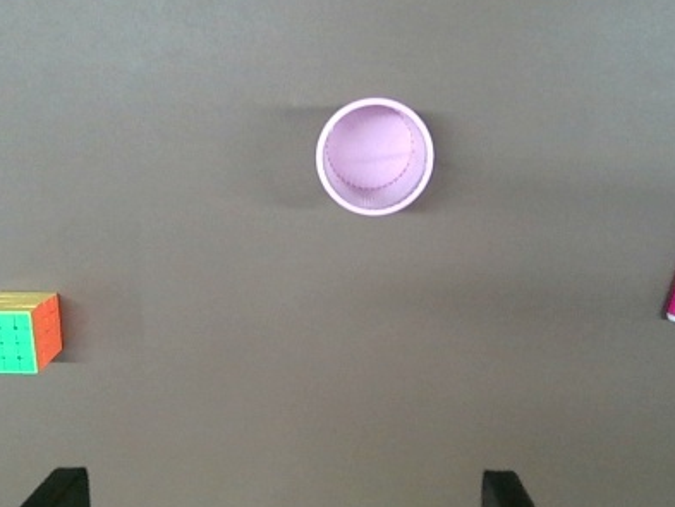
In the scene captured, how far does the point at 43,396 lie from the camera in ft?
2.20

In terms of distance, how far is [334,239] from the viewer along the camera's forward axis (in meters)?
0.63

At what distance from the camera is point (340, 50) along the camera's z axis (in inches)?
23.22

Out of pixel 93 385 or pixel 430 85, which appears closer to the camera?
pixel 430 85

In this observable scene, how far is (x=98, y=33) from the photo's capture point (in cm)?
58.6

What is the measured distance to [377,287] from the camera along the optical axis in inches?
25.31

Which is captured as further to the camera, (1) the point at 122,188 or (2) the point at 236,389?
(2) the point at 236,389

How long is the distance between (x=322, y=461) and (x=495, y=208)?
0.31m

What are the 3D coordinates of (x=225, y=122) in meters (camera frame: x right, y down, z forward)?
(-0.102, -0.119, 0.605)

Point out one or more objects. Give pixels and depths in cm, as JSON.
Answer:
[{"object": "pink cup", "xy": [375, 155], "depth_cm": 60.3}]

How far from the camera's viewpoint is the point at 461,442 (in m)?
0.68

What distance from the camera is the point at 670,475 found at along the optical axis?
0.69m

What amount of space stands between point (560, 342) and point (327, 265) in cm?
24.3

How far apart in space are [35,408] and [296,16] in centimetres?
46.6

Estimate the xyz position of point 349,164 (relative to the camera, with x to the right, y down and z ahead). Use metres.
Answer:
(0.011, -0.081, 0.606)

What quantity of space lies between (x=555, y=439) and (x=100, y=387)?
18.41 inches

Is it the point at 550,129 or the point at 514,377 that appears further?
the point at 514,377

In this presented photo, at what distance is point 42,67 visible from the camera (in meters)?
0.59
